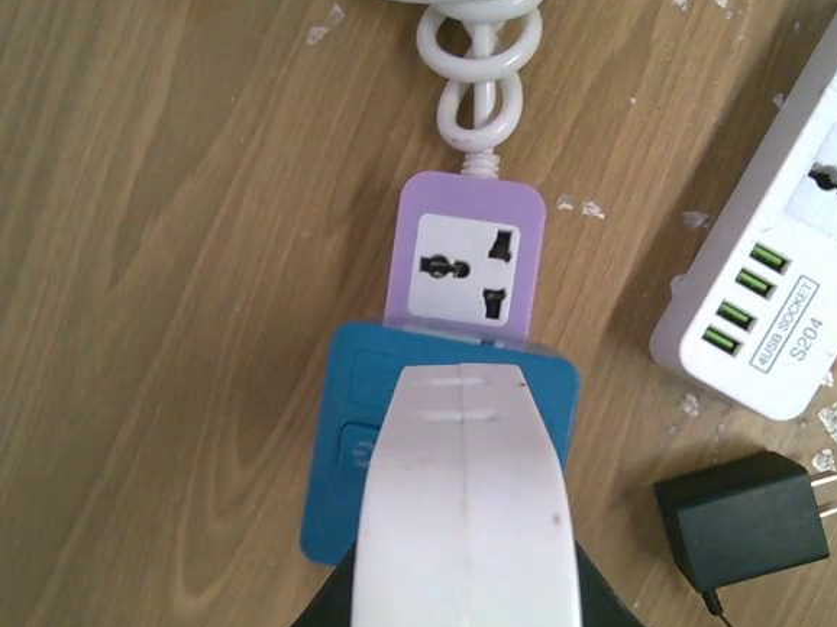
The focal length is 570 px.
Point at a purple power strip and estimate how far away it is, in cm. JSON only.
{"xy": [468, 230], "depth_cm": 18.7}
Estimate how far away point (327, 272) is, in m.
0.220
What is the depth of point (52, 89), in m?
0.218
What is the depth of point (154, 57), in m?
0.216
